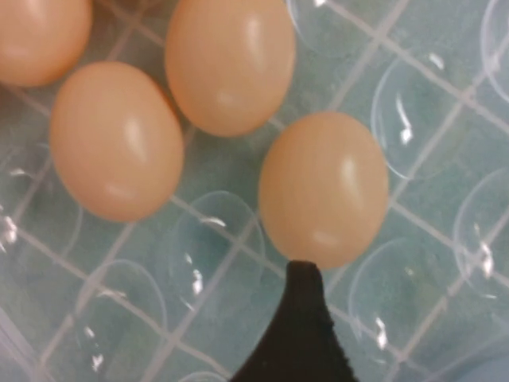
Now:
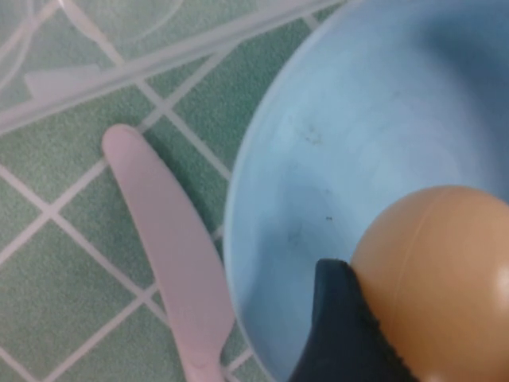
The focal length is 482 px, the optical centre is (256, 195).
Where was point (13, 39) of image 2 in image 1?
out of view
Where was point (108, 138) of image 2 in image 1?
out of view
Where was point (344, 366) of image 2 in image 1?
on the gripper
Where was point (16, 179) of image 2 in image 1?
out of view
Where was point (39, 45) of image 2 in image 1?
out of view
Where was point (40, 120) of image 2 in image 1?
out of view
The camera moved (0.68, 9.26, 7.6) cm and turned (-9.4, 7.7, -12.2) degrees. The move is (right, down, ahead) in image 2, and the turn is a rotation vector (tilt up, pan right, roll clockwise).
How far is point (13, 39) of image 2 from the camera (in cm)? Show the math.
Match in image 1: out of view, so can't triangulate
Estimated depth ~ 14.1 cm
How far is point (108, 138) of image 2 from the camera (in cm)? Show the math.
Match in image 1: out of view, so can't triangulate
Estimated depth ~ 14.7 cm
